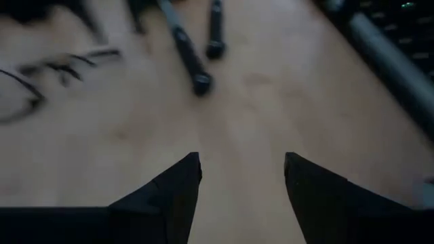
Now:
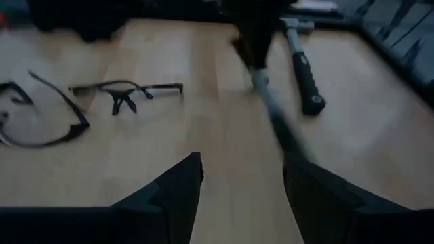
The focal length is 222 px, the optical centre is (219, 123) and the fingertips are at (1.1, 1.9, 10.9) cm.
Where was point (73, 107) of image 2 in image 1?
[27, 85]
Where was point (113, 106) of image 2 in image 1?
[61, 79]
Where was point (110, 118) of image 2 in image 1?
[61, 88]
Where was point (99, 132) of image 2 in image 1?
[54, 101]
